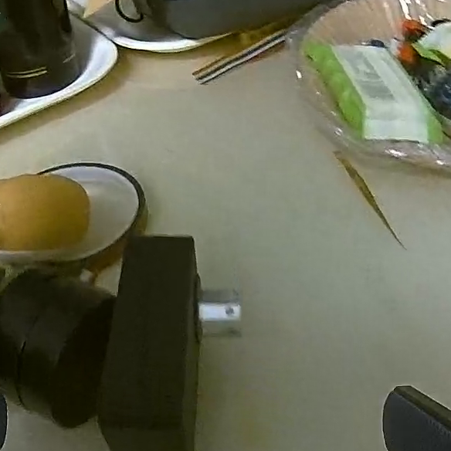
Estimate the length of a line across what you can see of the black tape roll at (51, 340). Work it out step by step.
Real span ≈ 5.3 cm
Edges: (30, 407), (54, 274)
Span in pixels = √((54 − 30)² + (407 − 274)²) = 135 px
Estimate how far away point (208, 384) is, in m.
0.25
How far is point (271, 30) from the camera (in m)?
0.45
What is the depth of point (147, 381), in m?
0.19
